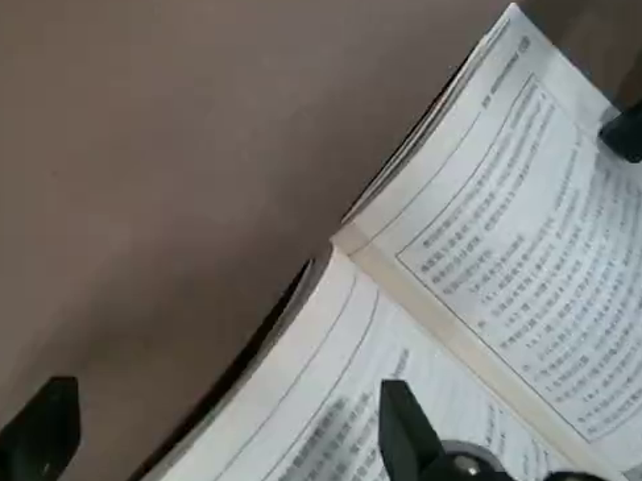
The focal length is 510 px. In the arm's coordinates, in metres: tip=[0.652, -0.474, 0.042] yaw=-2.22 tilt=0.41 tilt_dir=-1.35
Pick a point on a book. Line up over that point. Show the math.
Book: at (498, 273)
Going straight down, the gripper lands at: (224, 381)
Offset right in the image ≈ 0.115 m
Offset up in the image ≈ 0.038 m
Image right, in the arm's axes = (cos(yaw), sin(yaw)) = (cos(-2.22), sin(-2.22)) = (-0.605, -0.797)
Image up, in the arm's axes = (-sin(yaw), cos(yaw)) = (0.797, -0.605)
Move = offset right × image right + offset up × image up = 0.115 × (-0.605, -0.797) + 0.038 × (0.797, -0.605) = (-0.039, -0.115) m
New position = tip + move = (0.652, -0.474) + (-0.039, -0.115) = (0.613, -0.589) m
Length of the move = √((-0.039)² + (-0.115)²) = 0.121 m
Already lined up (within 0.02 m)? 0.121 ≥ 0.02, so no
